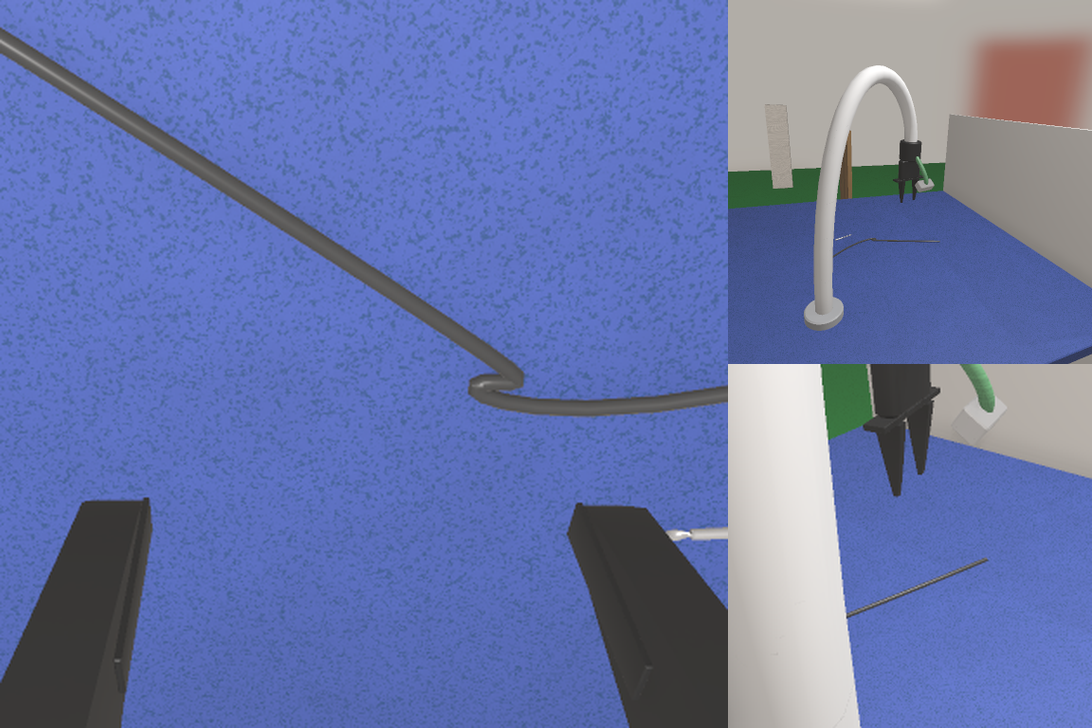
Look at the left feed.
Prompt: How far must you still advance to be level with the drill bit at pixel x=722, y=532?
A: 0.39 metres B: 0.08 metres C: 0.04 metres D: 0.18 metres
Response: D

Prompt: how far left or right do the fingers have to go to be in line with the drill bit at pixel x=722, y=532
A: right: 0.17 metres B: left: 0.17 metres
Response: A

